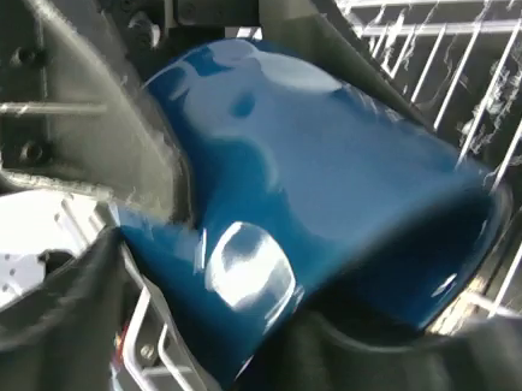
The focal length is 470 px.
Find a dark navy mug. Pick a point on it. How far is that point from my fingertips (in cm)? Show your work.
Where the fingertips would meet: at (186, 238), depth ~ 14.9 cm
Dark navy mug: at (322, 189), depth ~ 9.7 cm
Forward = object depth - fingertip depth = 9.7 - 14.9 = -5.2 cm
Right of the fingertips ~ 2.8 cm
Down from the fingertips ~ -1.7 cm
Straight-line distance = sqrt(forward**2 + right**2 + down**2) = sqrt((-5.2)**2 + 2.8**2 + (-1.7)**2) = 6.1 cm
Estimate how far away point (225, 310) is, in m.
0.10
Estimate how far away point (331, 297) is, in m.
0.09
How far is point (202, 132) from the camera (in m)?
0.11
